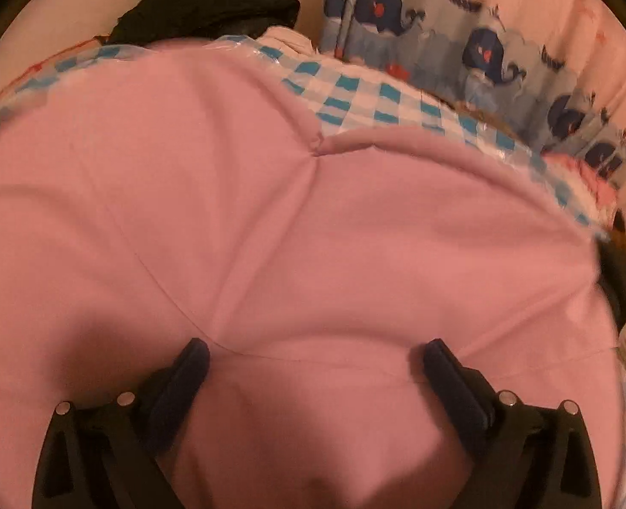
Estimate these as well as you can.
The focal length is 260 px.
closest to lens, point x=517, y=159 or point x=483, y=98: point x=517, y=159
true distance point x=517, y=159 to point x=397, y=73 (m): 0.532
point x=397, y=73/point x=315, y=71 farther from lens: point x=397, y=73
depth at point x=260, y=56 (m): 0.492
